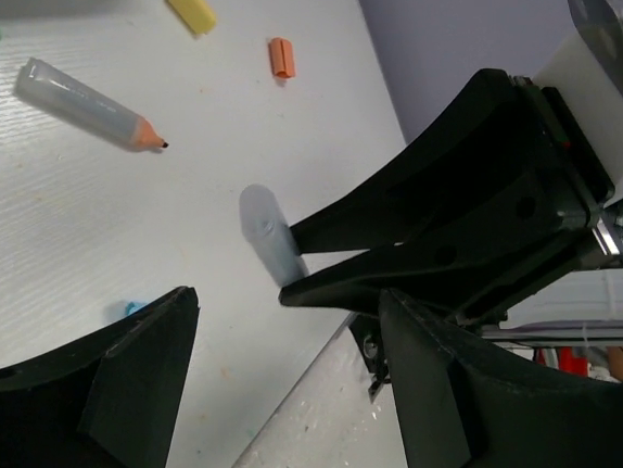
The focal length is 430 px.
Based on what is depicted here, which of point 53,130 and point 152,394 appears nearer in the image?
point 152,394

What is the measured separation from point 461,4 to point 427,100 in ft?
0.47

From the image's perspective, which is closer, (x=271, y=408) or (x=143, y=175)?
(x=143, y=175)

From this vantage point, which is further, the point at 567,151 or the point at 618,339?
the point at 618,339

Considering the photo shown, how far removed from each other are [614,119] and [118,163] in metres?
0.29

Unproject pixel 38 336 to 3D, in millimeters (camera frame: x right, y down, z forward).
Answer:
(-162, 61, 245)

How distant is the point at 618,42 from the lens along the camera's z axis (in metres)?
0.12

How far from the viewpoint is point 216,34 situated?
1.325ft

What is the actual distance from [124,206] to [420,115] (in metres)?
0.57

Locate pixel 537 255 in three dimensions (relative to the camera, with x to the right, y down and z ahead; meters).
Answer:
(0.079, 0.008, 0.149)

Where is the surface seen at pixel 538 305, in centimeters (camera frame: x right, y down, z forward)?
(23.5, 7.4, 43.8)

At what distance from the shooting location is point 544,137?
0.14 m

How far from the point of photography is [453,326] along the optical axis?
10.3cm

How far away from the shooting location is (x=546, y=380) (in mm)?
65

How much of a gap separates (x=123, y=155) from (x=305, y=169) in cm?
21.9

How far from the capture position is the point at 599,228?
141 millimetres

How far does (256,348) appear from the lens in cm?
38.0

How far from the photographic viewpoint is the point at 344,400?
18.47 inches

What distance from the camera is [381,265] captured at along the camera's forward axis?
0.17 metres

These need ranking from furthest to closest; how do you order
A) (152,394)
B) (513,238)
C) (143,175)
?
1. (143,175)
2. (513,238)
3. (152,394)

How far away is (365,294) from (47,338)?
19.6 centimetres

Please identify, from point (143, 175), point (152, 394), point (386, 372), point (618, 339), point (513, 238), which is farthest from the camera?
point (618, 339)

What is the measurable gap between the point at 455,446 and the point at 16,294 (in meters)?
0.26
